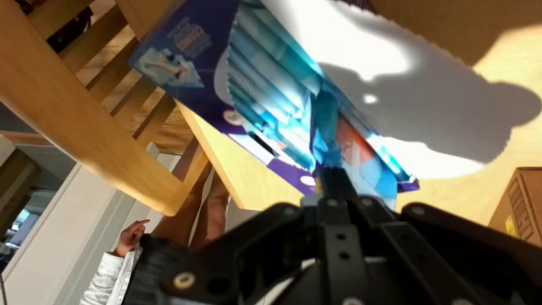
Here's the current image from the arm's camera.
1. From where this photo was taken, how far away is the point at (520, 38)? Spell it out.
Twenty-seven centimetres.
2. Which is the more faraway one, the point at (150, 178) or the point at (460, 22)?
The point at (150, 178).
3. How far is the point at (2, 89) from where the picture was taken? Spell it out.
Twenty-nine centimetres.
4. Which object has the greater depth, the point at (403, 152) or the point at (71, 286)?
The point at (71, 286).
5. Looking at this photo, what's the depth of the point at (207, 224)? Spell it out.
One hundred twenty-five centimetres.
